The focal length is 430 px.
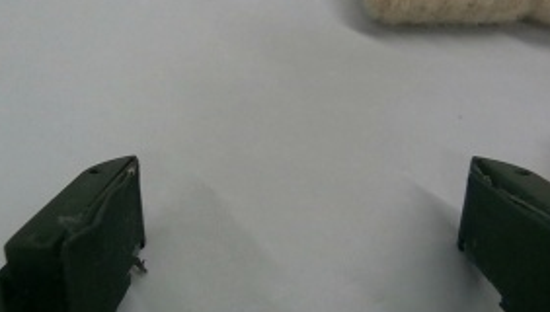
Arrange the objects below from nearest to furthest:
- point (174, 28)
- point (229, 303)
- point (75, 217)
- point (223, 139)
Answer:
point (75, 217)
point (229, 303)
point (223, 139)
point (174, 28)

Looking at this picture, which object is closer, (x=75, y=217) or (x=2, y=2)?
(x=75, y=217)

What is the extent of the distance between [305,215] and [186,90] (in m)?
0.052

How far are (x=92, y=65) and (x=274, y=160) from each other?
0.065 meters

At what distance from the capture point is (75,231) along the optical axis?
0.060 metres

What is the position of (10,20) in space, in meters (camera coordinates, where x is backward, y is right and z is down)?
(-0.139, -0.088, -0.045)

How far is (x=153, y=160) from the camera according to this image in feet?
0.374

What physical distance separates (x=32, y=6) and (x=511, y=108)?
15.7 cm

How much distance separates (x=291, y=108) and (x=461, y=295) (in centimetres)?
6.5

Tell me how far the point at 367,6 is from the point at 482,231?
80 millimetres

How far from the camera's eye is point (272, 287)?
9.8 centimetres

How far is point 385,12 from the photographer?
0.131 meters

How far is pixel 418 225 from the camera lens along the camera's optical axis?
10.7 cm

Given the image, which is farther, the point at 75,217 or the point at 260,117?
the point at 260,117

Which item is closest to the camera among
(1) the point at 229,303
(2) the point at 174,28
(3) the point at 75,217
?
(3) the point at 75,217

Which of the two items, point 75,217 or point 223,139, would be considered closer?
point 75,217

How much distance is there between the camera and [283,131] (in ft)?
0.391

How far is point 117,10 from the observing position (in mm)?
141

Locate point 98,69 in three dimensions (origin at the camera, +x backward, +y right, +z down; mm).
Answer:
(-129, -54, -27)

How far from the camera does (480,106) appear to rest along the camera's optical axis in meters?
0.125

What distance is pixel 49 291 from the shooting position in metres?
0.057

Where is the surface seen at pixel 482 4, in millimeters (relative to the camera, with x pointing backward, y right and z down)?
(-128, 62, -45)
